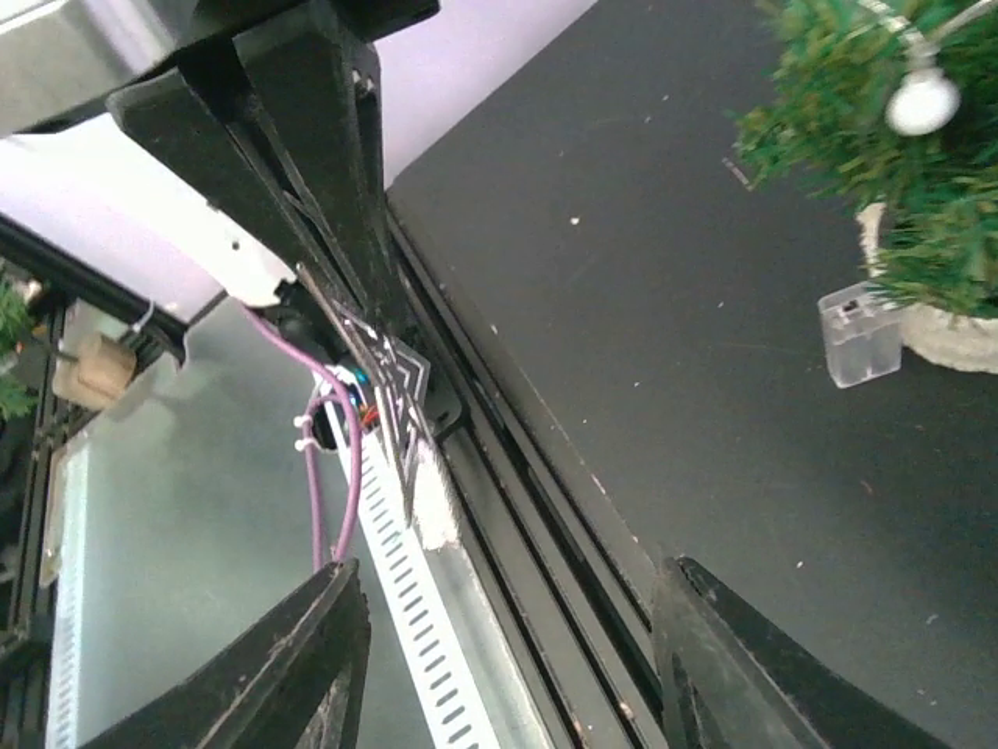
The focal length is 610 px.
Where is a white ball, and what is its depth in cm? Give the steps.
Location: (923, 105)
Edges: (899, 88), (949, 121)
Span in pixels = √((949 − 899)² + (121 − 88)²) = 60 px
Physical span ≈ 1.6 cm
Distance from the camera = focal length × physical span / span in pixels = 610 × 1.6 / 60 = 16.3 cm
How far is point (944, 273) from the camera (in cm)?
18.1
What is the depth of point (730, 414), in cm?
37.3
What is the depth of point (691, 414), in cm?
38.6
